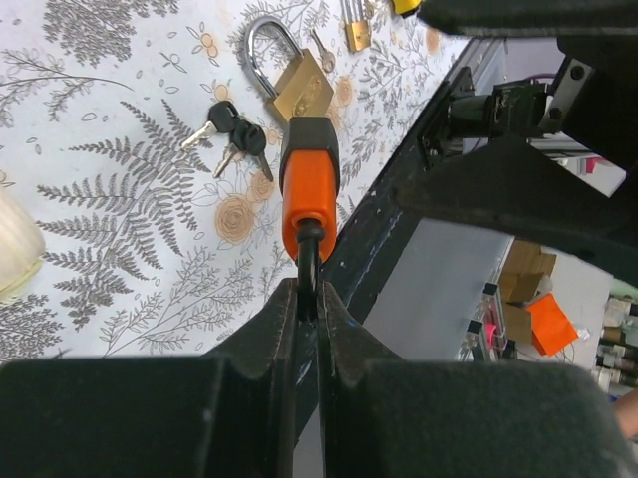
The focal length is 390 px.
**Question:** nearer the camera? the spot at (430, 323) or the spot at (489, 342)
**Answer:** spot at (430, 323)

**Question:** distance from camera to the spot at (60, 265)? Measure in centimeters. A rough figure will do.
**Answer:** 23

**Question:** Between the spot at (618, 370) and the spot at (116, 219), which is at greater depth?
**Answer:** spot at (618, 370)

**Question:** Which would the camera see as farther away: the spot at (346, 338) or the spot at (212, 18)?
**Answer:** spot at (212, 18)

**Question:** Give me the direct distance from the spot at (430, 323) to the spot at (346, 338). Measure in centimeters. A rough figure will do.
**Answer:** 63

